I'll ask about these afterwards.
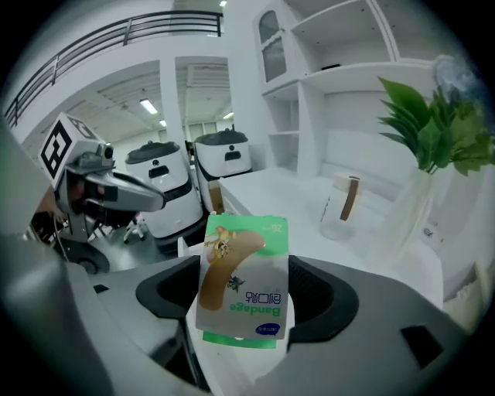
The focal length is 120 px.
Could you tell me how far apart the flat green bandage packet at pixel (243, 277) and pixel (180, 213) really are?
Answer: 110.2 cm
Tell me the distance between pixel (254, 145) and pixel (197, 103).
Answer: 345.3 cm
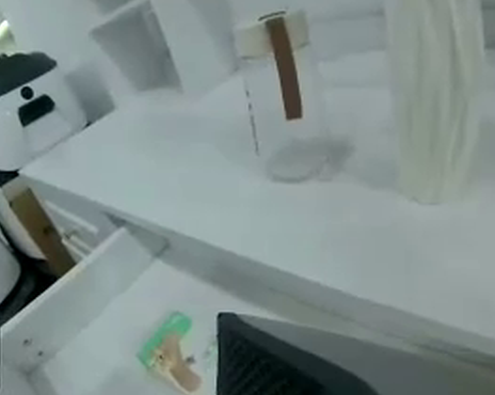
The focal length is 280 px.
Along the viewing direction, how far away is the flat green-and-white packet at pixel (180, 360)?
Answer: 28.1 cm
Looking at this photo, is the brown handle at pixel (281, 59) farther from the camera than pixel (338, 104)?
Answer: no
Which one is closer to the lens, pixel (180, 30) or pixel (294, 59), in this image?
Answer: pixel (294, 59)
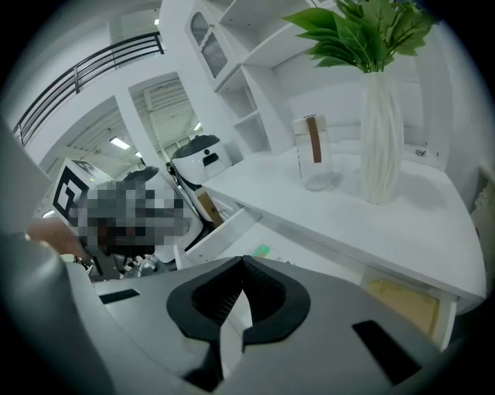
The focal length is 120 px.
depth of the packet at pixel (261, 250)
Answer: 30.1 cm
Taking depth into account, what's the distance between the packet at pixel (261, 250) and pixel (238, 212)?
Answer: 14.2 cm
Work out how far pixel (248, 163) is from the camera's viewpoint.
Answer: 66.7 cm
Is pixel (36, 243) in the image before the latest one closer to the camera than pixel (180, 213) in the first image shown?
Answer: yes
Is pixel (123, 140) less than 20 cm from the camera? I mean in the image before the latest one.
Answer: no
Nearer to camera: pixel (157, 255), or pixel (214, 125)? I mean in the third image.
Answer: pixel (157, 255)
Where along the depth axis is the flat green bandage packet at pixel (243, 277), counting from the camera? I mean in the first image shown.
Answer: 9.1 cm
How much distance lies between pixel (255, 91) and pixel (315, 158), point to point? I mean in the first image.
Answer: 99.8 cm
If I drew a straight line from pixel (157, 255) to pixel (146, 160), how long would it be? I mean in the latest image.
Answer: 120.6 cm
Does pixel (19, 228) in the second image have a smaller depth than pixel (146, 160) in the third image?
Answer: yes
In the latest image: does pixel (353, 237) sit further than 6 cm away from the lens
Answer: yes
